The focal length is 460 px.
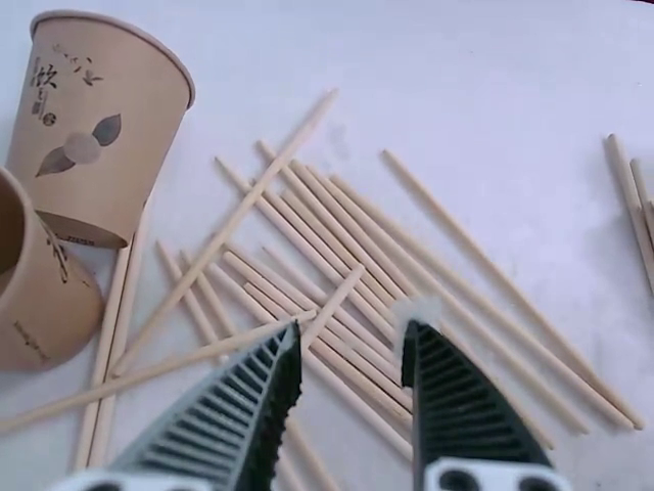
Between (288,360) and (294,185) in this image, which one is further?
(294,185)

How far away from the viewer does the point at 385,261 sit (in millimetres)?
213

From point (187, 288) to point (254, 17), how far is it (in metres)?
0.148

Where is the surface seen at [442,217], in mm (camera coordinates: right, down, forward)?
(60, -11, 226)

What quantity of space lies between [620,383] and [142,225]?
0.228 m

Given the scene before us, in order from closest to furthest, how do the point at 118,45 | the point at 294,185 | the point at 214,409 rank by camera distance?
1. the point at 214,409
2. the point at 118,45
3. the point at 294,185

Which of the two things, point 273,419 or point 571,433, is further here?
point 571,433

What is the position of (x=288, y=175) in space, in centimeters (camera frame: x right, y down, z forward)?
(-1.4, -3.1, 22.0)

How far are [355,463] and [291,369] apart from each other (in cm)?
8.9

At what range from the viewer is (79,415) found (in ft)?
0.575

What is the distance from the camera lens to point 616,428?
20.8cm

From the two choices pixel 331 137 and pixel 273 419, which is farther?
pixel 331 137

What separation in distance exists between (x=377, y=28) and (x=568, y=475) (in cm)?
23.5

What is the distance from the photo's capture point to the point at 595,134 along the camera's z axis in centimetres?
25.1

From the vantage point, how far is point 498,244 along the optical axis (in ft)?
0.744

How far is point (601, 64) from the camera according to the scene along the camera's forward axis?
264 millimetres

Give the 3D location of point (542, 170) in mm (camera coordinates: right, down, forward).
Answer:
(116, -37, 241)

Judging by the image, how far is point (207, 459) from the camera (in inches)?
3.34

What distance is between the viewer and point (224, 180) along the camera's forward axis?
219 millimetres

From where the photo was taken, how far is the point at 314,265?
20.9 centimetres

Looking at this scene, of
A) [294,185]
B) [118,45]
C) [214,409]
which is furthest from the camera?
[294,185]

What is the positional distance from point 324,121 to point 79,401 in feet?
0.533

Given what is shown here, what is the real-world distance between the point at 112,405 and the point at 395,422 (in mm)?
111
